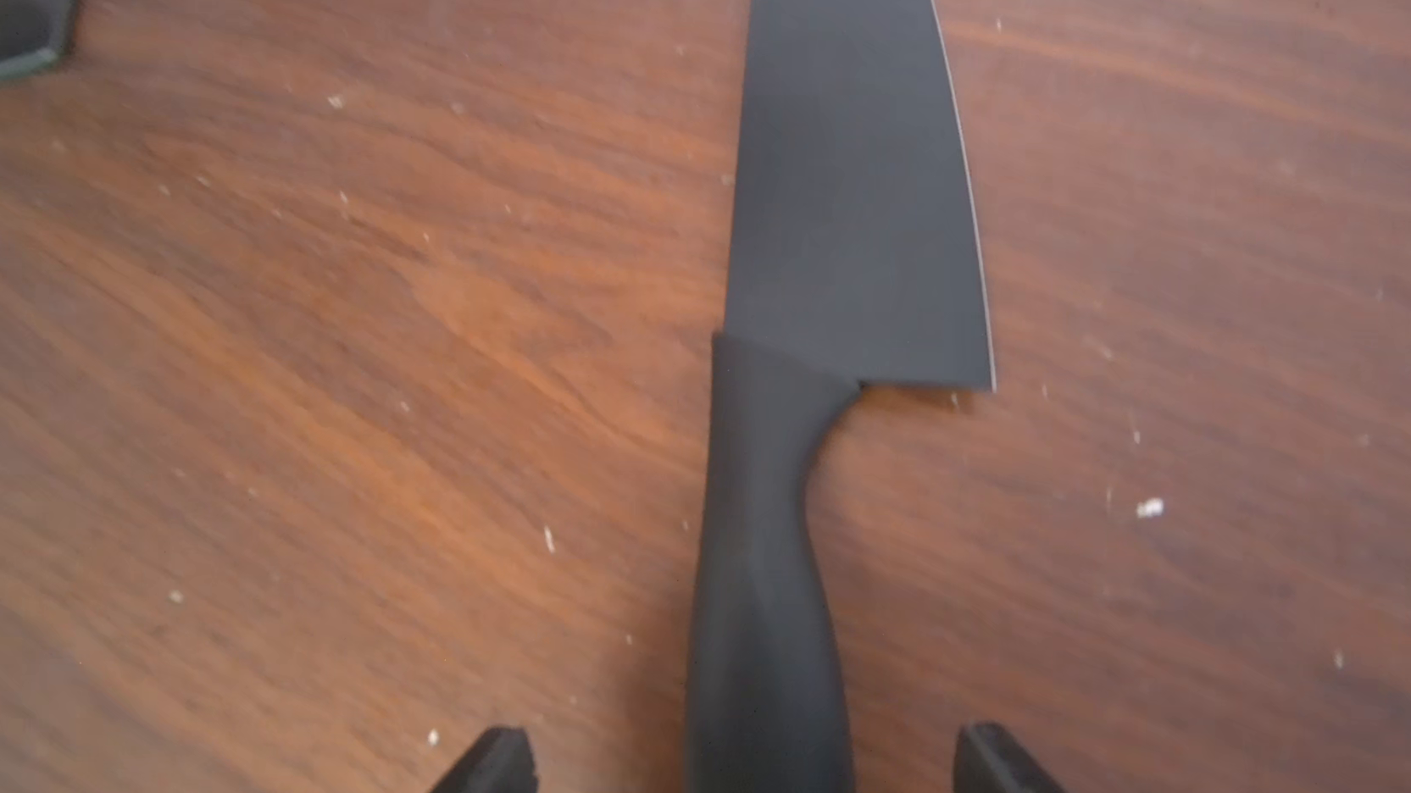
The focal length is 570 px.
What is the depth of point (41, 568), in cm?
13.8
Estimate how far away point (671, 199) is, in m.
0.17
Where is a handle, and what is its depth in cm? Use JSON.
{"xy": [770, 792], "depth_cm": 9.8}
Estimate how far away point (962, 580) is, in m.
0.13
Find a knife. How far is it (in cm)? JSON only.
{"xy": [855, 259], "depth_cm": 15.5}
